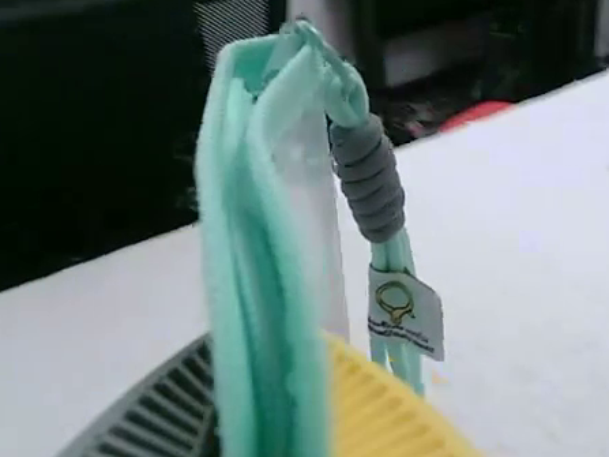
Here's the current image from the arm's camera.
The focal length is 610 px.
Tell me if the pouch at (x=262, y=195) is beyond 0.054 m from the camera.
Yes.
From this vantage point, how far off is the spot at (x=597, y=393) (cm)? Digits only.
34.8
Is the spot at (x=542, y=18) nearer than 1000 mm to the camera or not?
No.
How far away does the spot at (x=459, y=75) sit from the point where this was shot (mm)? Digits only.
2794
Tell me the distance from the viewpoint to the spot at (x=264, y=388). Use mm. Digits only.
105
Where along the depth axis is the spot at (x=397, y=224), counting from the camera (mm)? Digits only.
196
